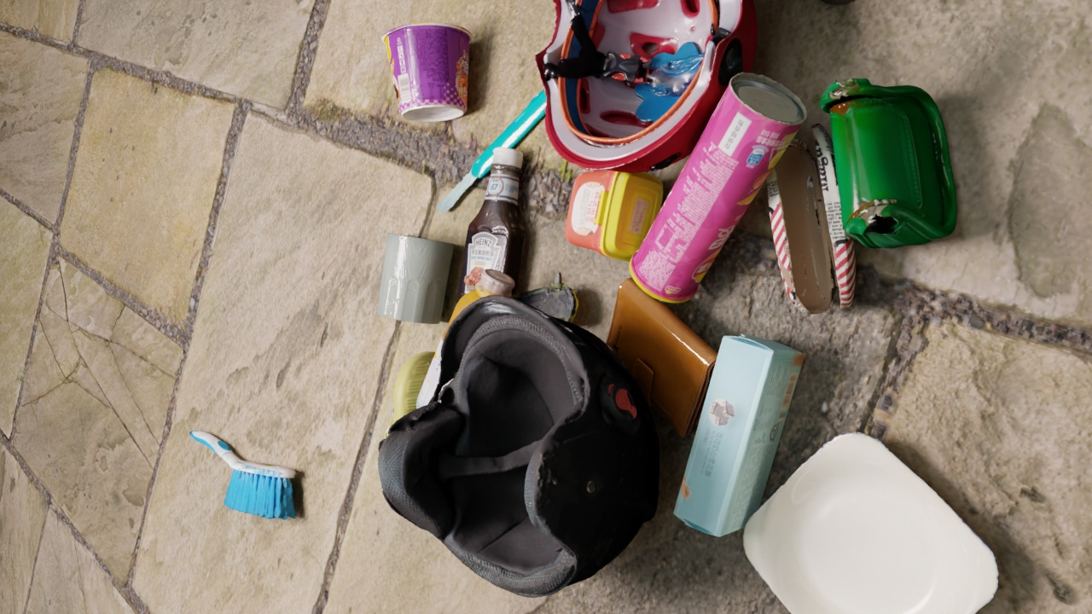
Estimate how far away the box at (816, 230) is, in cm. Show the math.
Edge pixels: (802, 135), (841, 308)
Physical size across the line of sight ~ 15.3 cm
Size in pixels = sqrt((841 - 802)**2 + (308 - 135)**2) = 177 px
Focal length ~ 780 px
Depth = focal length * physical size / size in pixels = 780 * 15.3 / 177 = 67.4 cm
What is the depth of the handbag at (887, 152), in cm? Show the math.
Edge pixels: (864, 78), (897, 247)
Physical size across the line of sight ~ 13.7 cm
Size in pixels = sqrt((897 - 864)**2 + (247 - 78)**2) = 172 px
Depth = focal length * physical size / size in pixels = 780 * 13.7 / 172 = 62.1 cm
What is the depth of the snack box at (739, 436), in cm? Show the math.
Edge pixels: (767, 339), (708, 534)
Physical size across the line of sight ~ 18.4 cm
Size in pixels = sqrt((767 - 708)**2 + (534 - 339)**2) = 204 px
Depth = focal length * physical size / size in pixels = 780 * 18.4 / 204 = 70.4 cm
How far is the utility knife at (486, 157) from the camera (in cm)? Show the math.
Edge pixels: (546, 97), (440, 212)
Physical size across the line of sight ~ 19.0 cm
Size in pixels = sqrt((546 - 440)**2 + (212 - 97)**2) = 156 px
Depth = focal length * physical size / size in pixels = 780 * 19.0 / 156 = 95.0 cm
